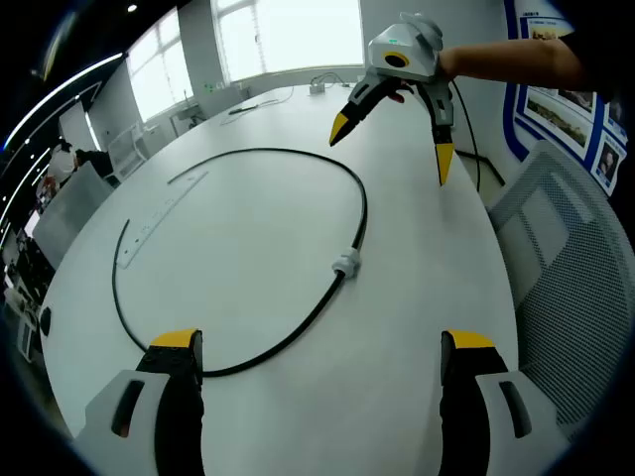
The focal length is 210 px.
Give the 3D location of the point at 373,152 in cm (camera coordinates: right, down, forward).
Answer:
(10.9, -18.3, 40.3)

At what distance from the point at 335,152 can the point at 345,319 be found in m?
0.35

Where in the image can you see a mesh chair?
(566,258)

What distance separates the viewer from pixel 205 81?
1.97 m

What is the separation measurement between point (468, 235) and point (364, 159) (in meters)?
0.24

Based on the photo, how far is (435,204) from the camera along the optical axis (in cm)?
27.8

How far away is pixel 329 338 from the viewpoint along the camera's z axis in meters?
0.17

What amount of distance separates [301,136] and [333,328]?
0.48 m

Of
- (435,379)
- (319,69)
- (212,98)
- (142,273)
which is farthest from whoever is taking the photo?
(212,98)

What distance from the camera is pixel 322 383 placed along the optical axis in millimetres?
144

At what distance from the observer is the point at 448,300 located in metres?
0.18

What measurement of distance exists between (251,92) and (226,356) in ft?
9.51

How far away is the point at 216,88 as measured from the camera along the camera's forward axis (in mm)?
2050

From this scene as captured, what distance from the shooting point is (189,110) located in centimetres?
212.0

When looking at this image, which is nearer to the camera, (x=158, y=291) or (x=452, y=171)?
(x=158, y=291)

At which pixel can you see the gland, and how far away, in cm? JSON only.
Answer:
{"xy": [346, 264], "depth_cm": 20.5}

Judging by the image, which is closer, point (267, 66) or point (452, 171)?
point (452, 171)

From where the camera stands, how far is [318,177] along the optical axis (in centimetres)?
34.9

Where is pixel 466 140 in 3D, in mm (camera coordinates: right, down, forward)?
(1729, -1185, 1849)
